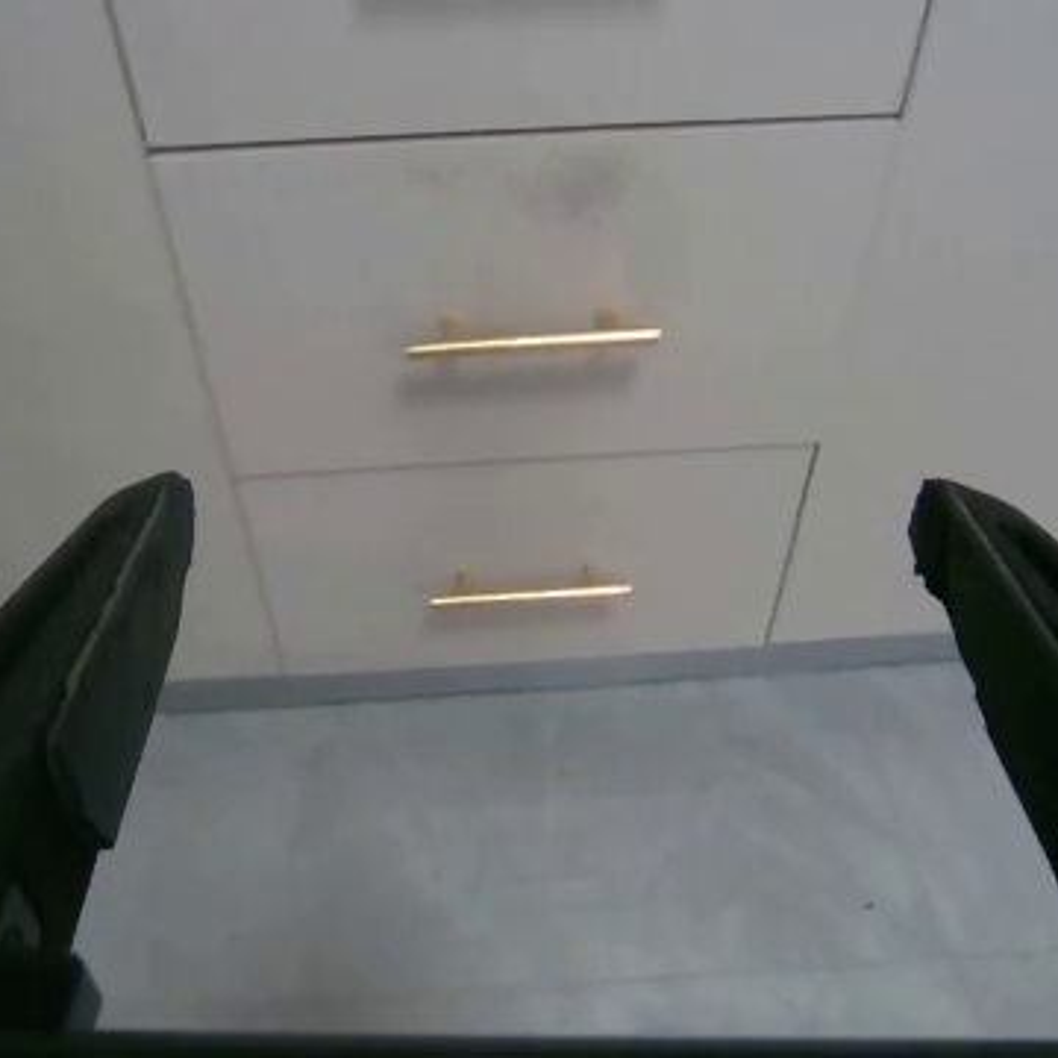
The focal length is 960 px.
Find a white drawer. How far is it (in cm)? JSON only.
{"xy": [263, 72], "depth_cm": 48.9}
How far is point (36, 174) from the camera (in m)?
0.52
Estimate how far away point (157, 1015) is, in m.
0.68
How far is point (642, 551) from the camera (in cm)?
76.7
